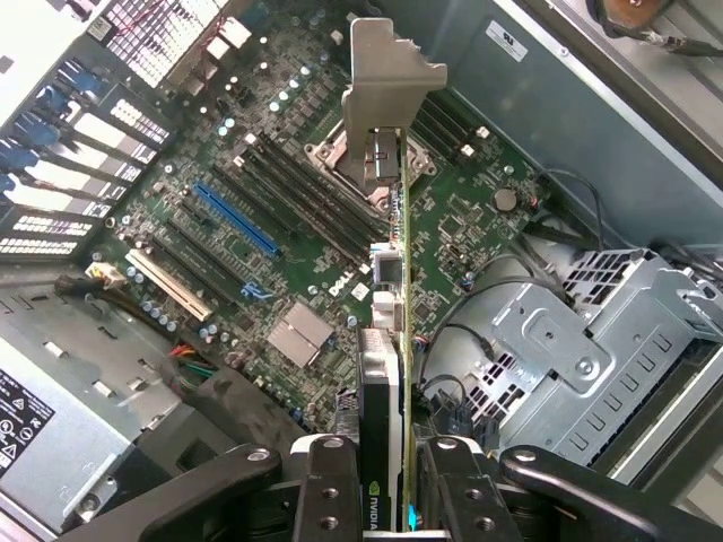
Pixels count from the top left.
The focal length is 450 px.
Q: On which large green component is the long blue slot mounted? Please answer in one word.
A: Motherboard
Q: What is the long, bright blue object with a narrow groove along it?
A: An expansion slot
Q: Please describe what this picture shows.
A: A black gripper holds a graphics card edge-on above the green motherboard inside an open computer case.
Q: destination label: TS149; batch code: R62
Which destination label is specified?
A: The specified destination label is TS149.
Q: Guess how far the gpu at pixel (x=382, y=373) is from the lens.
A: Along the camera's viewing axis, the gpu at pixel (x=382, y=373) is 4.9 inches out.
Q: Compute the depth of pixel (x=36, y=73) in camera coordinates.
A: The camera is separated from pixel (x=36, y=73) by 9.4 inches.
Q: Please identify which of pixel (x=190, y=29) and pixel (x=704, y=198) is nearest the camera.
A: Looking at pixel (x=190, y=29) and pixel (x=704, y=198), the camera sits closer to pixel (x=704, y=198).
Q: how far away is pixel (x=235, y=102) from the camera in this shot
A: From the viewpoint of this photo, pixel (x=235, y=102) is 15.3 inches away.
